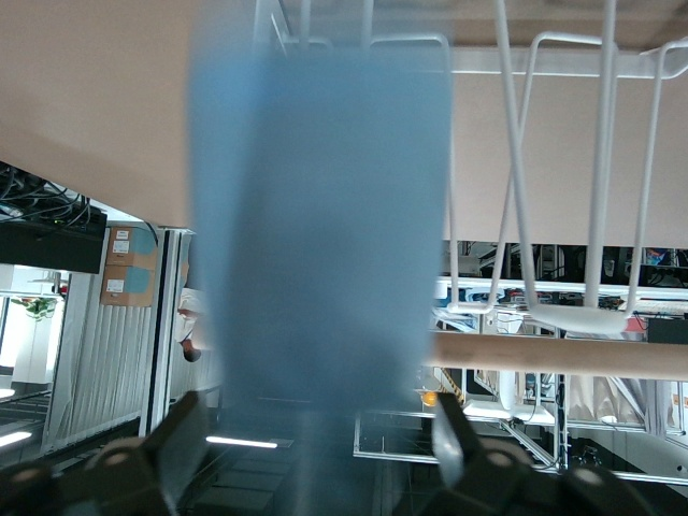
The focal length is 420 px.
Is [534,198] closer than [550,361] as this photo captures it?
No

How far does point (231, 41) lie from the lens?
0.824 ft

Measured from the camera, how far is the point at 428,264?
0.431ft

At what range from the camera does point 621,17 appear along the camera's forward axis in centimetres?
21.5

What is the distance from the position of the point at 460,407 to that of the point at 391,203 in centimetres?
7.2

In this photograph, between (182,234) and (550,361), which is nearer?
(550,361)

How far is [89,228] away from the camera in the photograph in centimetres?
77.2

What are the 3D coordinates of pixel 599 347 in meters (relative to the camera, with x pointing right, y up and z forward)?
(0.094, -0.032, 0.155)

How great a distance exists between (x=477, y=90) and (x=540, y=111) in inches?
2.31

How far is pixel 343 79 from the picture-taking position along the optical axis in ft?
0.40

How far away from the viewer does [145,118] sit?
1.196 feet

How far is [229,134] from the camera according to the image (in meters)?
0.12

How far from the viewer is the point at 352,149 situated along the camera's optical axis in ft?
0.41

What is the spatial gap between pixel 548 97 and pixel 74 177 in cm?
57.0

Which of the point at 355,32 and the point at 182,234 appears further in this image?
the point at 182,234

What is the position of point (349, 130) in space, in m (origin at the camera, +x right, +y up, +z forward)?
(0.001, 0.039, 0.124)

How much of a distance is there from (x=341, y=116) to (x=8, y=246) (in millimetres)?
763

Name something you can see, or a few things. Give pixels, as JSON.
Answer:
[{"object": "prongs", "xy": [604, 161]}]
